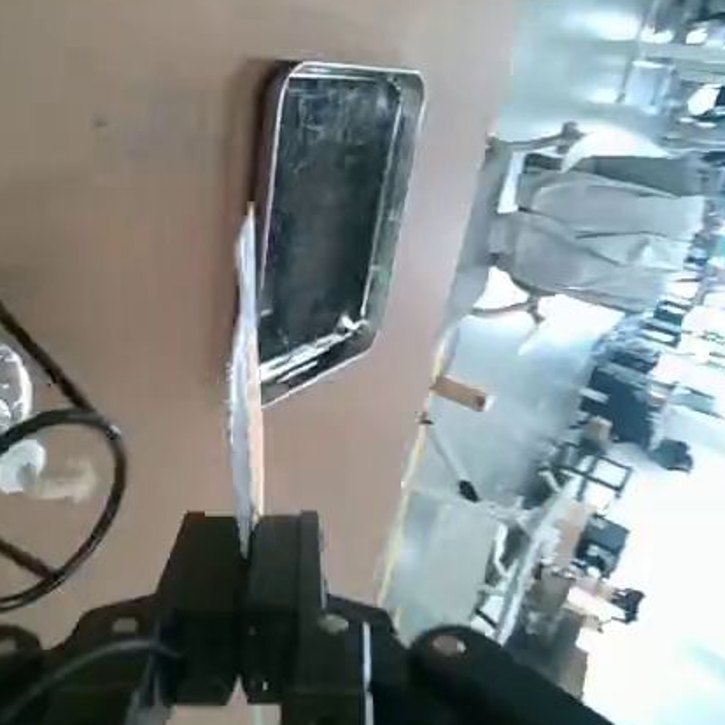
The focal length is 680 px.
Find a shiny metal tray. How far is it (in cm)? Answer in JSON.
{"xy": [342, 126], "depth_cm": 53.6}
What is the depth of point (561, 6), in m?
3.12
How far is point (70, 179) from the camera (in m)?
0.35
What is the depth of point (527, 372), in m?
4.65
